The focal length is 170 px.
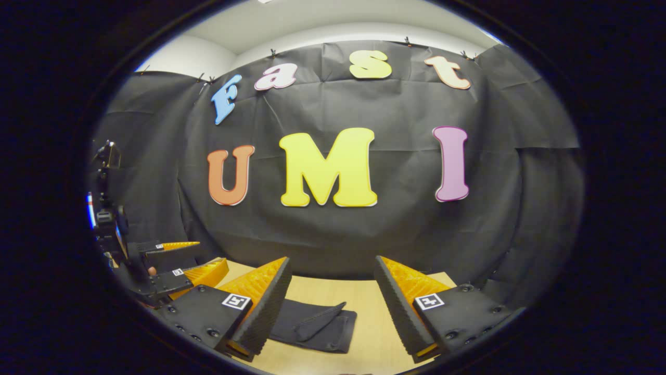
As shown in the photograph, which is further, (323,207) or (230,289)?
(323,207)

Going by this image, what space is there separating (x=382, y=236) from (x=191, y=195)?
1224 mm

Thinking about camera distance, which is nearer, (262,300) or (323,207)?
(262,300)

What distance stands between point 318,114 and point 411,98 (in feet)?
1.618

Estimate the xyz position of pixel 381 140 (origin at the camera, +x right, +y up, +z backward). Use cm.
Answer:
(21.2, 25.7, -69.7)

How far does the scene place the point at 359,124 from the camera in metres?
0.718

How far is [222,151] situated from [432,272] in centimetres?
146.9

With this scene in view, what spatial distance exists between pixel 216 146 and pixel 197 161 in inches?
7.90

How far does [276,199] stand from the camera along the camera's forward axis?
796 millimetres

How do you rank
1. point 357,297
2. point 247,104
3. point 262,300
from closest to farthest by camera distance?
1. point 262,300
2. point 357,297
3. point 247,104

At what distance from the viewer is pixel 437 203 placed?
658 mm

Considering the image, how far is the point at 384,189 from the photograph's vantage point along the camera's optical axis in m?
0.702

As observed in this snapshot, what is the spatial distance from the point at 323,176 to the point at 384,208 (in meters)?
0.313

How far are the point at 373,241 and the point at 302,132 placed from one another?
26.73 inches

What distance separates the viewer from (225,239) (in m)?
0.865

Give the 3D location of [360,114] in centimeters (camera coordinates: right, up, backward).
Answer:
(12.7, 41.6, -71.8)

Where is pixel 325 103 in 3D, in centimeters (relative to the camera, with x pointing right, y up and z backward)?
(-4.4, 50.5, -74.5)

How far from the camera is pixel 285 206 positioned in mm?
786

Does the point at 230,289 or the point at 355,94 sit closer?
the point at 230,289

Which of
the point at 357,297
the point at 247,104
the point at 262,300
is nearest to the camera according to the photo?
the point at 262,300

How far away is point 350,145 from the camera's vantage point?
2.362ft

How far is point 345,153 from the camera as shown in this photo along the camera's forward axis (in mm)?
725

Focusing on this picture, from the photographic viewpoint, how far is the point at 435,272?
0.688 metres
